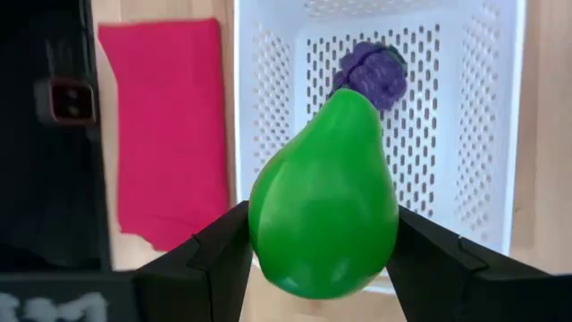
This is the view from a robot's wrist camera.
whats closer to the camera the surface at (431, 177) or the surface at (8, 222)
The surface at (431, 177)
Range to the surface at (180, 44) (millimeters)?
270 millimetres
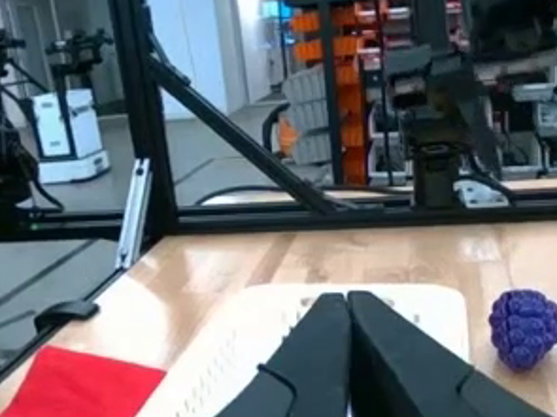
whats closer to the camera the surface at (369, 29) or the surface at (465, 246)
The surface at (465, 246)
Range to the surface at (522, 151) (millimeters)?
2260 millimetres
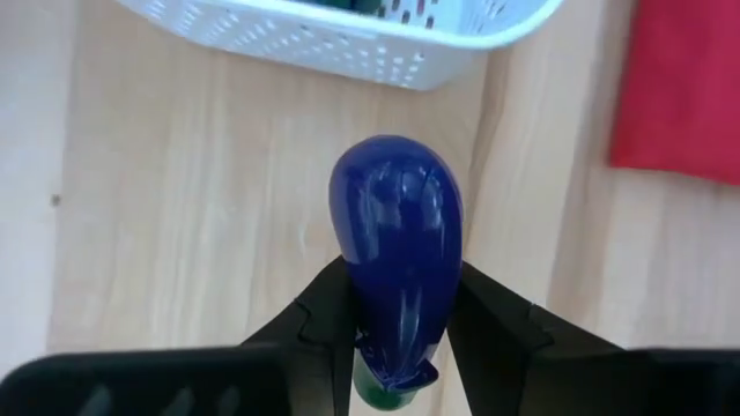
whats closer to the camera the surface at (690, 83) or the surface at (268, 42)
The surface at (268, 42)
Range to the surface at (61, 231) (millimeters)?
173 millimetres
